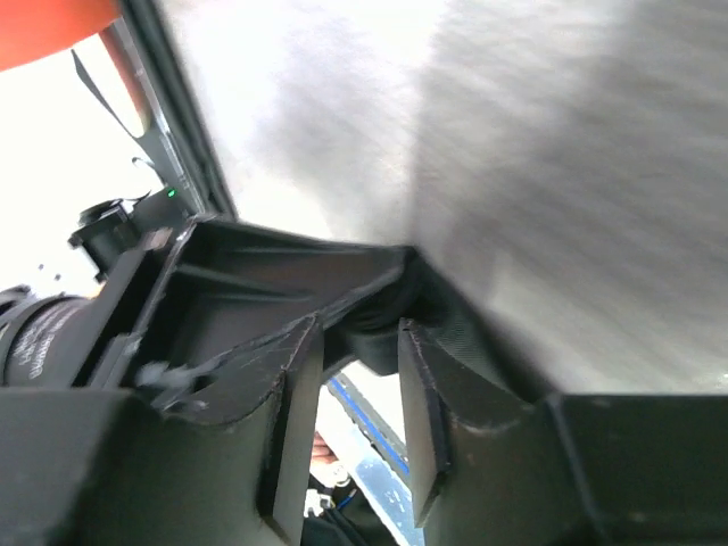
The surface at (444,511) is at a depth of 2.9 in.
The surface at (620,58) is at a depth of 2.9 in.
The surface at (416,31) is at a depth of 4.3 in.
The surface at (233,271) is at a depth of 6.7 in.
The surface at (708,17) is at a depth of 2.5 in.
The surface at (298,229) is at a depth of 10.8 in.
